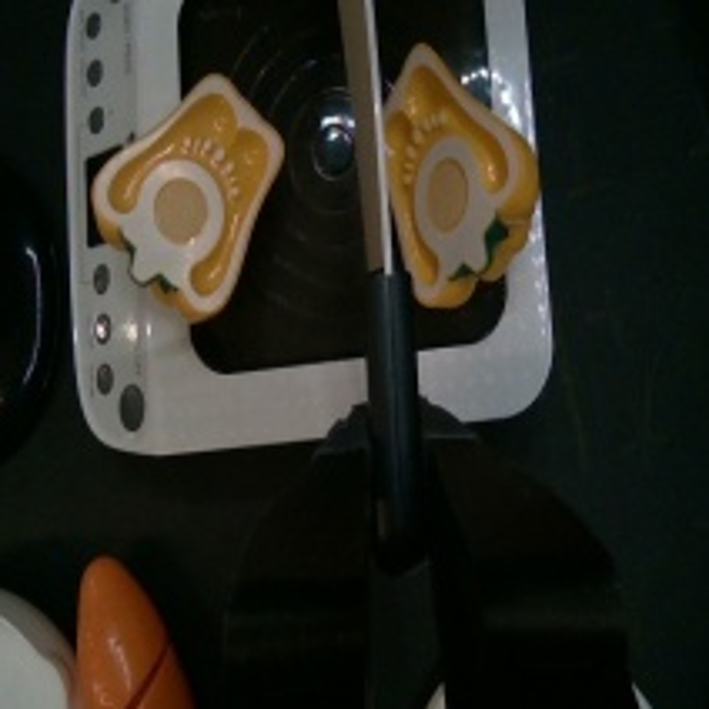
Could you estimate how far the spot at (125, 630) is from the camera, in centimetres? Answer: 18.7 cm
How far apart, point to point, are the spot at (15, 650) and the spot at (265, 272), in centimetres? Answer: 14.7 cm
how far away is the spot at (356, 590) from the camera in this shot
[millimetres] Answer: 72 mm
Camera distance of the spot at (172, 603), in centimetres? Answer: 20.7 cm
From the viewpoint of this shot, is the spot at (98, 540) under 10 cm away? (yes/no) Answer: no
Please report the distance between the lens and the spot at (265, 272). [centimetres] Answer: 19.3 cm
